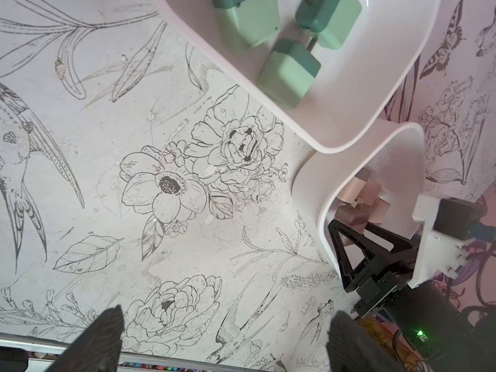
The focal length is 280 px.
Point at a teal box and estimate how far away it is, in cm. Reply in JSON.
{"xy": [290, 70], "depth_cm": 23.3}
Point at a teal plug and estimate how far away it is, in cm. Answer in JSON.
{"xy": [328, 10], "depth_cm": 22.7}
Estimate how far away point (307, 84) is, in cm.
25.0
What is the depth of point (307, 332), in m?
0.572
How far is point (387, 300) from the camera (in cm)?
30.2
